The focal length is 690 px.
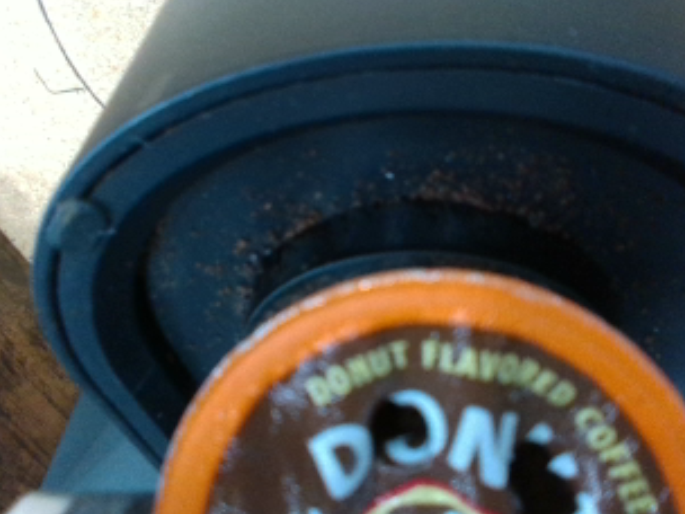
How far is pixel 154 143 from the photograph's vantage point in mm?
78

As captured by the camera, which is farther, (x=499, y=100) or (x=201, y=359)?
(x=201, y=359)

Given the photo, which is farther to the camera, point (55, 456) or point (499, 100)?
point (55, 456)

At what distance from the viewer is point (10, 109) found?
0.433 m

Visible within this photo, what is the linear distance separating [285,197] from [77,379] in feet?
0.174

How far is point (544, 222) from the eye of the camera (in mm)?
90

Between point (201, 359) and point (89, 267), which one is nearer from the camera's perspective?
point (89, 267)

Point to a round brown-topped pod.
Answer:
(445, 418)

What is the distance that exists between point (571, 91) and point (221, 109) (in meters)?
0.036

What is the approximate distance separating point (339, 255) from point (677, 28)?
4.8cm

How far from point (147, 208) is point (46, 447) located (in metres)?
0.521

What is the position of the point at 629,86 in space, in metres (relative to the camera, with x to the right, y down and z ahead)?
(0.028, -0.016, 0.066)

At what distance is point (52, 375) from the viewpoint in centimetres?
55.8

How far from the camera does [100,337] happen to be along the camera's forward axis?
10.8 cm

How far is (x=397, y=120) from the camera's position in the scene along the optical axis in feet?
0.263

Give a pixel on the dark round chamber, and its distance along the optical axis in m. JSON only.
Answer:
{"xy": [318, 192], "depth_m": 0.092}

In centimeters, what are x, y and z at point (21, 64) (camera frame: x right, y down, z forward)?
(-18.7, -11.2, 40.7)

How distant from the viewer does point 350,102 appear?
7.1cm

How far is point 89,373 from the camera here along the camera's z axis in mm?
116
